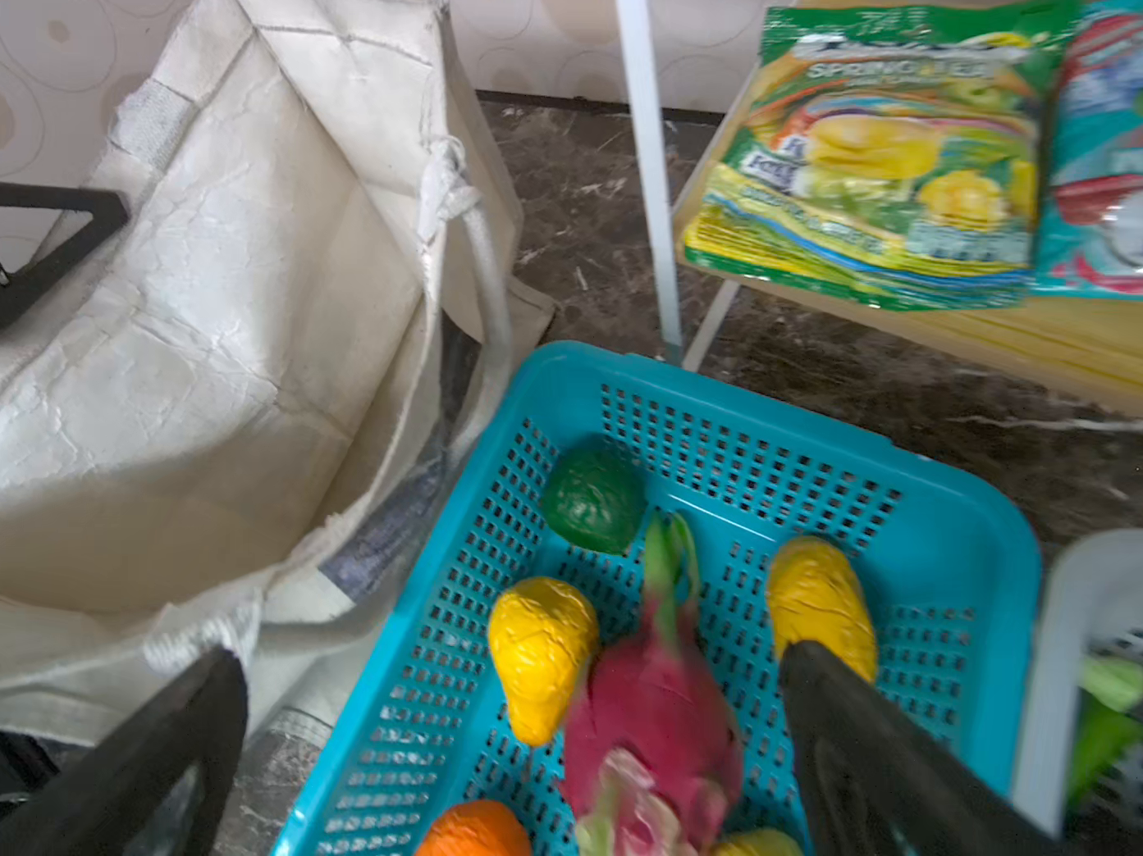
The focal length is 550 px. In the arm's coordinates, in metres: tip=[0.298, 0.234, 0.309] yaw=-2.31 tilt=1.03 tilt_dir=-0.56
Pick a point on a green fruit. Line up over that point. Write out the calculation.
Green fruit: at (593, 498)
Spot straight below the gripper: (632, 693)
Gap right in the image: about -0.014 m
Gap up in the image: about 0.097 m
Image right, in the arm's axes = (cos(yaw), sin(yaw)) = (cos(-2.31), sin(-2.31)) = (-0.674, -0.739)
Image up, in the arm's axes = (-sin(yaw), cos(yaw)) = (0.739, -0.674)
Move = gap right * image right + gap up * image up = -0.014 * (-0.674, -0.739) + 0.097 * (0.739, -0.674) = (0.081, -0.055) m
Goal = tip + move = (0.298, 0.234) + (0.081, -0.055) = (0.379, 0.179) m
Length of the move = sqrt(0.081^2 + (-0.055)^2) = 0.098 m
Lined up to begin with (within 0.02 m)? 0.098 >= 0.02, so no
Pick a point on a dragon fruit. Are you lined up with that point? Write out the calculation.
Dragon fruit: at (654, 751)
Spot straight below the gripper: (632, 693)
Gap right in the image: about 0.007 m
Gap up in the image: about -0.022 m
Image right, in the arm's axes = (cos(yaw), sin(yaw)) = (cos(-2.31), sin(-2.31)) = (-0.674, -0.739)
Image up, in the arm's axes = (-sin(yaw), cos(yaw)) = (0.739, -0.674)
Move = gap right * image right + gap up * image up = 0.007 * (-0.674, -0.739) + (-0.022) * (0.739, -0.674) = (-0.021, 0.010) m
Goal = tip + move = (0.298, 0.234) + (-0.021, 0.010) = (0.277, 0.244) m
Length of the move = sqrt((-0.021)^2 + 0.010^2) = 0.023 m
Lined up (within 0.02 m)? 0.023 >= 0.02, so no
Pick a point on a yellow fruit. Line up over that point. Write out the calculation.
Yellow fruit: at (812, 584)
Spot straight below the gripper: (632, 693)
Gap right in the image: about 0.098 m
Gap up in the image: about 0.047 m
Image right, in the arm's axes = (cos(yaw), sin(yaw)) = (cos(-2.31), sin(-2.31)) = (-0.674, -0.739)
Image up, in the arm's axes = (-sin(yaw), cos(yaw)) = (0.739, -0.674)
Move = gap right * image right + gap up * image up = 0.098 * (-0.674, -0.739) + 0.047 * (0.739, -0.674) = (-0.031, -0.104) m
Goal = tip + move = (0.298, 0.234) + (-0.031, -0.104) = (0.267, 0.130) m
Length of the move = sqrt((-0.031)^2 + (-0.104)^2) = 0.109 m
Lined up to begin with (within 0.02 m)? 0.109 >= 0.02, so no
